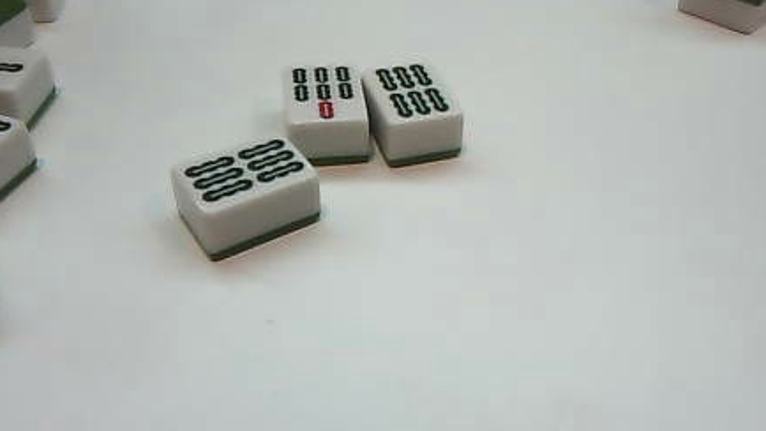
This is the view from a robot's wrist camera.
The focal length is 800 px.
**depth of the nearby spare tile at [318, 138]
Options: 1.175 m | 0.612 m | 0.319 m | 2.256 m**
0.319 m

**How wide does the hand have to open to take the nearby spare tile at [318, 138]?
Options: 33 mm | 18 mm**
33 mm

